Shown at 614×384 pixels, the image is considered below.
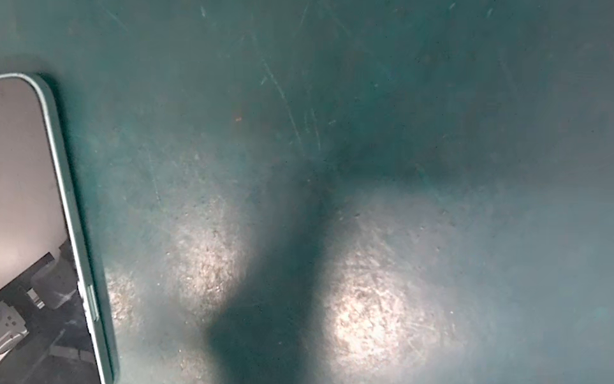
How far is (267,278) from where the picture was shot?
0.172 m

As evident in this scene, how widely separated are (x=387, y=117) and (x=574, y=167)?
58 millimetres

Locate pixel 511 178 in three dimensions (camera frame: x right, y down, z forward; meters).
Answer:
(0.064, -0.004, 0.159)

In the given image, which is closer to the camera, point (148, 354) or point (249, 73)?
point (249, 73)

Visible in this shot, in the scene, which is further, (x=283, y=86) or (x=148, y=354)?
(x=148, y=354)

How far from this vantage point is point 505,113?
0.507 ft

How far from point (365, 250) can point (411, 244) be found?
0.052ft

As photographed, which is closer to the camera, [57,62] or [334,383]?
[57,62]

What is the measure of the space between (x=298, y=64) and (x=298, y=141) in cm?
2.5

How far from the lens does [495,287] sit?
16.9cm

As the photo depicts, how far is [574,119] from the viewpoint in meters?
0.154

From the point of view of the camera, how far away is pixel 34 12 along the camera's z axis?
0.497 feet

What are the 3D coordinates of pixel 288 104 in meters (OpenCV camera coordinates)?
(-0.008, -0.029, 0.156)

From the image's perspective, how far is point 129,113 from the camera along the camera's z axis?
0.159m

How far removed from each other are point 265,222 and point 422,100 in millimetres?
67

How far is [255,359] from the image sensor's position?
0.595ft

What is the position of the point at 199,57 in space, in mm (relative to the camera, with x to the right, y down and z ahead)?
(-40, -46, 154)

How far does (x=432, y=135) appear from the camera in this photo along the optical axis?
0.515 ft

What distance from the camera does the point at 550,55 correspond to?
150 mm

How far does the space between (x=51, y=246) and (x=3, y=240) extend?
0.083 feet

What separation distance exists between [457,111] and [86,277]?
0.512 feet
